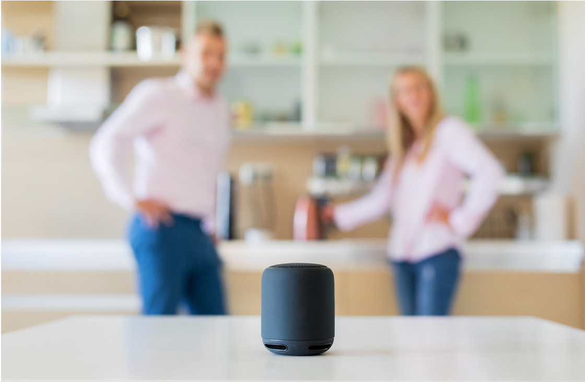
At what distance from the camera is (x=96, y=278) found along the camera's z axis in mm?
2309

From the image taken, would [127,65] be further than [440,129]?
Yes

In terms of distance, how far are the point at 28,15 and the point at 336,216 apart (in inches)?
85.4

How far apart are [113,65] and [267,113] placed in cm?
84

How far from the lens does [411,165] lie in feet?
6.34

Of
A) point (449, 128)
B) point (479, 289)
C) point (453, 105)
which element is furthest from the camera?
point (453, 105)

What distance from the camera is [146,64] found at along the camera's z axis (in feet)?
8.87

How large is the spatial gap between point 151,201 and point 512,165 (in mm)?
2113

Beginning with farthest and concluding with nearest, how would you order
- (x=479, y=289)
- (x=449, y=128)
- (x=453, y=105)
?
1. (x=453, y=105)
2. (x=479, y=289)
3. (x=449, y=128)

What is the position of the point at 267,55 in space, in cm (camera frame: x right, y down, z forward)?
(-13, -71, 272)

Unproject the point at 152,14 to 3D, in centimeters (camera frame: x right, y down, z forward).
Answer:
(-79, -100, 295)

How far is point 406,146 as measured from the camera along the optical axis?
6.73 ft

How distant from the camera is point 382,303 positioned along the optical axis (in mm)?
2232

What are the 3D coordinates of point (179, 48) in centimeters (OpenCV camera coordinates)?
(-59, -74, 273)

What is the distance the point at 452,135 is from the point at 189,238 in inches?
38.2

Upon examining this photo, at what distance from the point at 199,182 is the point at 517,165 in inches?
77.0

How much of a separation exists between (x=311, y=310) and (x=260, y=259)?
5.43 feet

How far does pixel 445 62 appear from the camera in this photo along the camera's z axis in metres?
2.68

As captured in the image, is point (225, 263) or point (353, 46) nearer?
point (225, 263)

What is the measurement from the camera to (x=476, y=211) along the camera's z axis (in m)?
1.86

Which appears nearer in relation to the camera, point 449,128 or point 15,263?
point 449,128

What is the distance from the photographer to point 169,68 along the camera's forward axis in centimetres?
281

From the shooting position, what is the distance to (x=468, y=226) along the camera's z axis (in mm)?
1827
